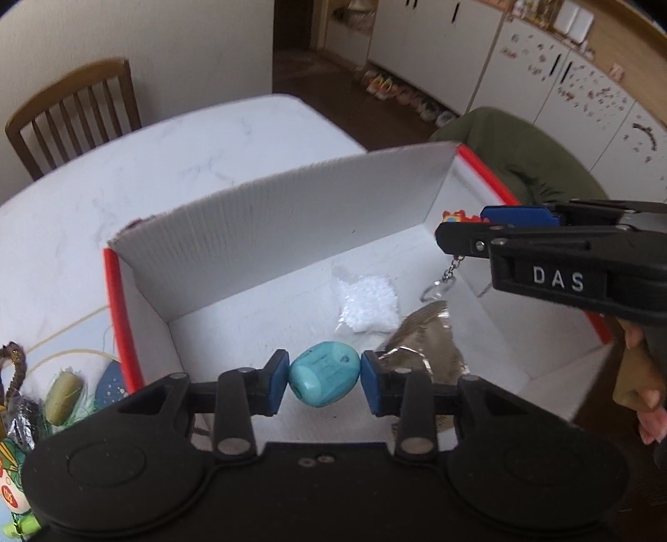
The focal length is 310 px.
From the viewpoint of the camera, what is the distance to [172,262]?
0.186 metres

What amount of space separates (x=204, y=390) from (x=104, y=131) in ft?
3.529

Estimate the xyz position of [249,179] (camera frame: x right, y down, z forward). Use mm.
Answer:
(-88, -119, 330)

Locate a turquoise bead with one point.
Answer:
[324, 378]

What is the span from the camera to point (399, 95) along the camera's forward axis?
1.930 meters

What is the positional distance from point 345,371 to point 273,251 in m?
0.127

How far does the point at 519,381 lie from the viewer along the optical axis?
24.0 centimetres

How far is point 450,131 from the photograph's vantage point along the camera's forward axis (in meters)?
0.581

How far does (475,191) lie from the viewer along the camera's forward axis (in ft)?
0.773

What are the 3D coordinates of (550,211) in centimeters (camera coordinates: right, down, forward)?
(13.8, -4.5, 15.2)

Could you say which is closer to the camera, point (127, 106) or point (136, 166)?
point (136, 166)

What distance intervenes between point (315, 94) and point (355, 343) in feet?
7.084

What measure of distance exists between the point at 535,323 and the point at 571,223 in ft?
0.360

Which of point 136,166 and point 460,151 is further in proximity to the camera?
point 136,166

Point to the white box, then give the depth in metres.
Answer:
[267,221], 0.207 metres

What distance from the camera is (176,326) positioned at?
0.234 meters

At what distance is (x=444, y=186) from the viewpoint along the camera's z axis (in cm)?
26.9

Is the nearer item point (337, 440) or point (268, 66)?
point (337, 440)

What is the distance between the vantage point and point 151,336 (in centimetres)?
16.9
